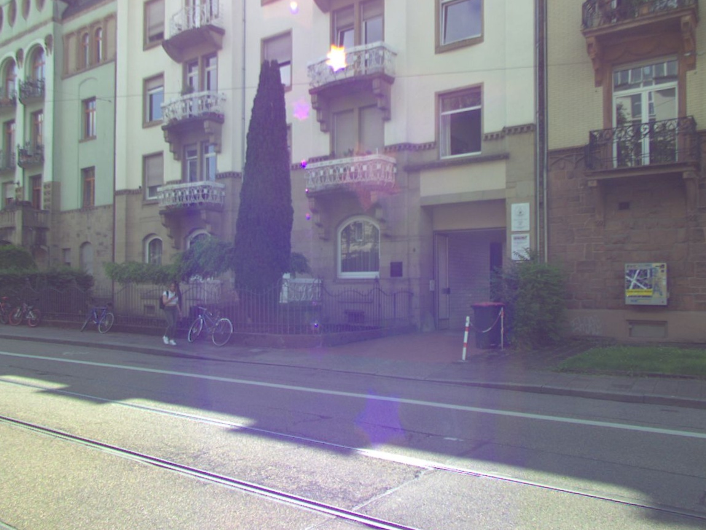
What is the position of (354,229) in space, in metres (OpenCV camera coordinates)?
(0.01, -1.19, 21.34)

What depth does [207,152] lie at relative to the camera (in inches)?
1005

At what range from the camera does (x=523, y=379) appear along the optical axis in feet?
35.4

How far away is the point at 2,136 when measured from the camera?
34248 millimetres

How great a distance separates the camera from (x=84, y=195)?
30.4m

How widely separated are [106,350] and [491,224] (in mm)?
11594

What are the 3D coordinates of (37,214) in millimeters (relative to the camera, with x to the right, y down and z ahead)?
(-16113, -2522, 30194)

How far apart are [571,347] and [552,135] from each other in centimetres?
592

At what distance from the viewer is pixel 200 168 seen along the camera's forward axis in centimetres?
2484

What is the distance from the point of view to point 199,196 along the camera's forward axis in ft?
79.0

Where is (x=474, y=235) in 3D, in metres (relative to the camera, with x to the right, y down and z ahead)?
(4.22, -0.98, 21.87)

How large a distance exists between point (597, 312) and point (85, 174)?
25.1 meters

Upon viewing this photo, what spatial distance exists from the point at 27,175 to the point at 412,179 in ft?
77.4

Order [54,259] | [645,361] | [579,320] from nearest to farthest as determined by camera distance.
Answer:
[645,361] → [579,320] → [54,259]

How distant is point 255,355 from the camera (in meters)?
14.1

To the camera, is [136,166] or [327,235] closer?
[327,235]

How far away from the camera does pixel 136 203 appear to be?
27689 millimetres

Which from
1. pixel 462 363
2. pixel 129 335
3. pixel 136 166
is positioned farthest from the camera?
pixel 136 166

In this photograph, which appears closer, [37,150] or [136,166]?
[136,166]

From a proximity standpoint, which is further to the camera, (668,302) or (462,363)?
(668,302)

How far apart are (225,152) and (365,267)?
7641 mm

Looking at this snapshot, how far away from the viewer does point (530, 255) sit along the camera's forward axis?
16.9 meters

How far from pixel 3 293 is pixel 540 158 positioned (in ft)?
67.5
